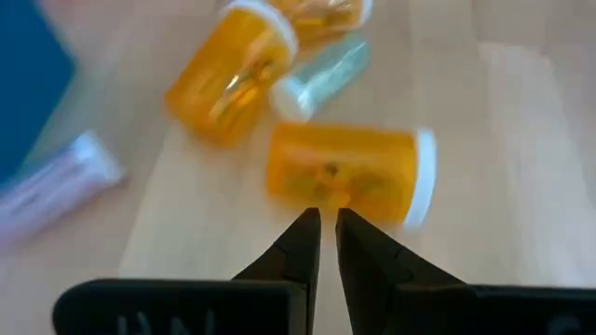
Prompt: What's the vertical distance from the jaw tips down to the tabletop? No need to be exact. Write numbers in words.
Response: Thirty-eight millimetres

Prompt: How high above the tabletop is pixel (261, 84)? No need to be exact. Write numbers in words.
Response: Sixteen millimetres

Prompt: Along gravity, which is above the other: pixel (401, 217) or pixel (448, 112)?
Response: Pixel (401, 217)

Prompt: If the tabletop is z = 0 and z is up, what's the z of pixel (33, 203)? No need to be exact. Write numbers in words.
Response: Eighteen millimetres

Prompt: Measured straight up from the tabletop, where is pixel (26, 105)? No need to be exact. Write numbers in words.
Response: Sixteen millimetres

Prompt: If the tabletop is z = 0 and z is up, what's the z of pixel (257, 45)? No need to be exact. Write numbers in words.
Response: Thirty-two millimetres

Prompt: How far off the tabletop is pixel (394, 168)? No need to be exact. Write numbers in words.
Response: Thirty-six millimetres

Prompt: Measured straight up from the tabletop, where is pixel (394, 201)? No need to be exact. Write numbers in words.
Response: Twenty-six millimetres

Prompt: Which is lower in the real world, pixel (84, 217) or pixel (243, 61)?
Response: Pixel (84, 217)

